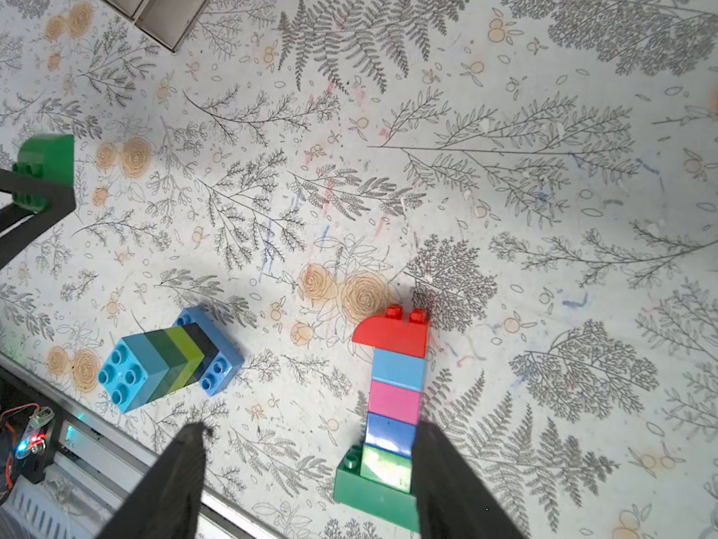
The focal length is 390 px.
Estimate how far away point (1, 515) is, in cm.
40.8
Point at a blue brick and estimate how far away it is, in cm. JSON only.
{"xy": [397, 370], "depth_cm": 25.1}
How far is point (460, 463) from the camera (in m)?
0.079
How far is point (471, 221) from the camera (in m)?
0.273
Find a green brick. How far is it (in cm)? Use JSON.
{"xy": [362, 494], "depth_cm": 25.2}
